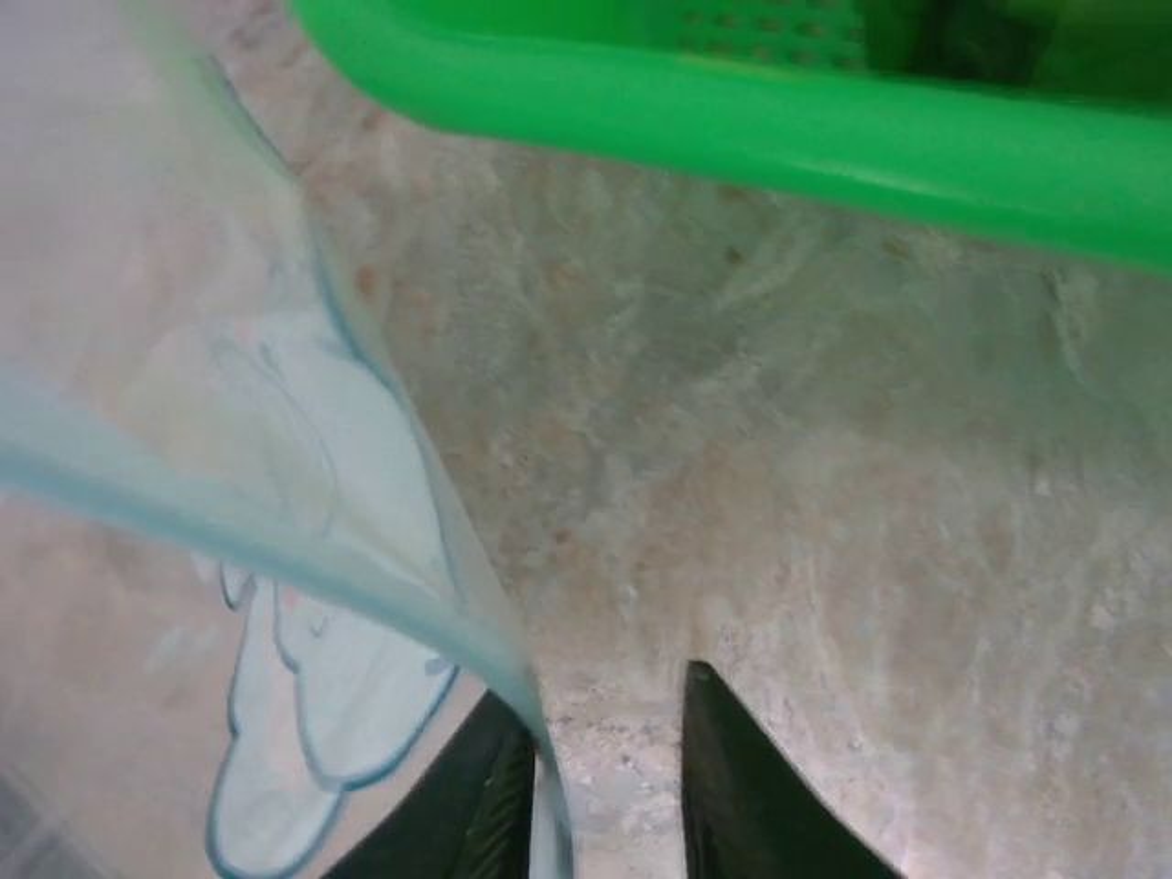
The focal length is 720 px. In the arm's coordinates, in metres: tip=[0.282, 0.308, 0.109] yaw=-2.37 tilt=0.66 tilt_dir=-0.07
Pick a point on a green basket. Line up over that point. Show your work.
Green basket: at (828, 99)
Spot straight below the gripper: (787, 584)
Error right in the image: about 0.029 m
Error up in the image: about 0.075 m
Image right, in the arm's axes = (cos(yaw), sin(yaw)) = (cos(-2.37), sin(-2.37)) = (-0.717, -0.697)
Image up, in the arm's axes = (-sin(yaw), cos(yaw)) = (0.697, -0.717)
Move = error right * image right + error up * image up = 0.029 * (-0.717, -0.697) + 0.075 * (0.697, -0.717) = (0.031, -0.074) m
New position = tip + move = (0.282, 0.308) + (0.031, -0.074) = (0.313, 0.234) m
Length of the move = sqrt(0.031^2 + (-0.074)^2) = 0.080 m
Lined up before moving (within 0.02 m)? 0.080 >= 0.02, so no
